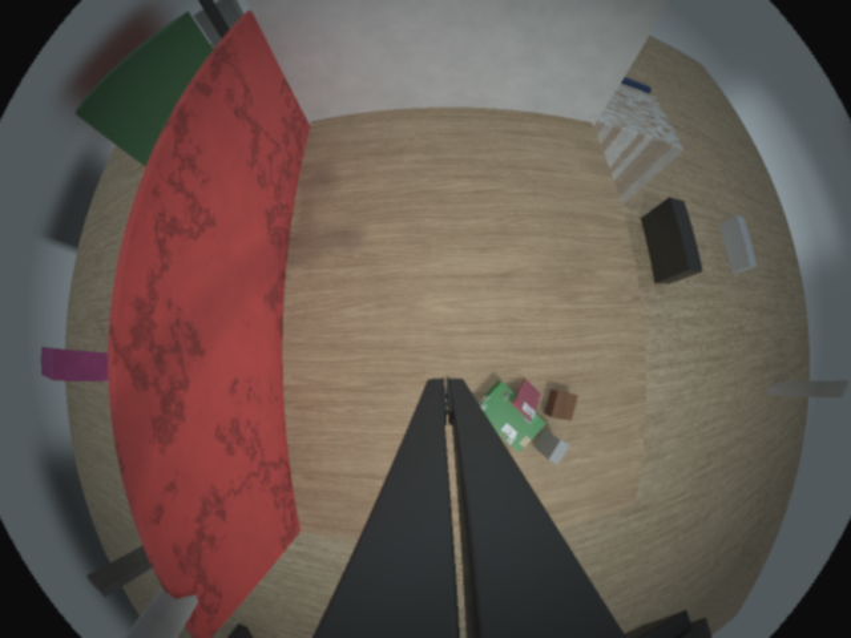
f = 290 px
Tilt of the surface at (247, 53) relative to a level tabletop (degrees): 90
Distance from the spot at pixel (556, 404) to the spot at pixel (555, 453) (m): 0.089
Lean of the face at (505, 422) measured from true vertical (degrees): 90
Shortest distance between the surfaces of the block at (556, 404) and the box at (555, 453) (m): 0.030
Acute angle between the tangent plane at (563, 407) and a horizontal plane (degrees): 0
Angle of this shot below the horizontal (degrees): 82
